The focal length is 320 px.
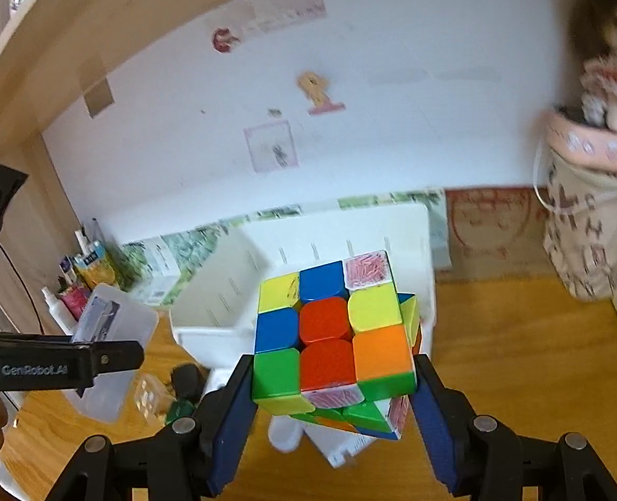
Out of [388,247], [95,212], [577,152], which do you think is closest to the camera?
[577,152]

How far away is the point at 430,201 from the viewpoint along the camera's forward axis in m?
0.433

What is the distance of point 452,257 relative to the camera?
0.447m

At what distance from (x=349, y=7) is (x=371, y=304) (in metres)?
0.392

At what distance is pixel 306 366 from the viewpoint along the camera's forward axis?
102mm

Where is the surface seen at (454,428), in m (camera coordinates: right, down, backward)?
(0.036, 0.044, -0.066)

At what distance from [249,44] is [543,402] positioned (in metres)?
0.550

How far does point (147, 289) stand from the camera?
64.2cm

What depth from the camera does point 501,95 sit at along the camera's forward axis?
331 mm

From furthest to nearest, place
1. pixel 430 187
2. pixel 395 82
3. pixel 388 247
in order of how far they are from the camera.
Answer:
1. pixel 388 247
2. pixel 430 187
3. pixel 395 82

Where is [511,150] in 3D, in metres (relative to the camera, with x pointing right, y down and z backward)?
(0.273, -0.144, -0.366)

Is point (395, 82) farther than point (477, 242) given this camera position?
No

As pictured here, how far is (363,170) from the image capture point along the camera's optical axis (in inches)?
17.42

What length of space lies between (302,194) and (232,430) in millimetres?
430

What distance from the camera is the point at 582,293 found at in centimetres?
29.4

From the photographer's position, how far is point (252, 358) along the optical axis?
4.38 inches

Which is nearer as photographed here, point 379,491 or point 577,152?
point 379,491

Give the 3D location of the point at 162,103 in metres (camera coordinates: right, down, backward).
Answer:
(-0.242, -0.243, -0.452)

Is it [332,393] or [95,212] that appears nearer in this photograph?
[332,393]

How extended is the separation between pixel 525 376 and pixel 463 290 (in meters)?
0.152

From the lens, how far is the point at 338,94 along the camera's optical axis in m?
0.392

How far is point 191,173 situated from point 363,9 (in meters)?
0.368

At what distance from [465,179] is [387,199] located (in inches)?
4.60
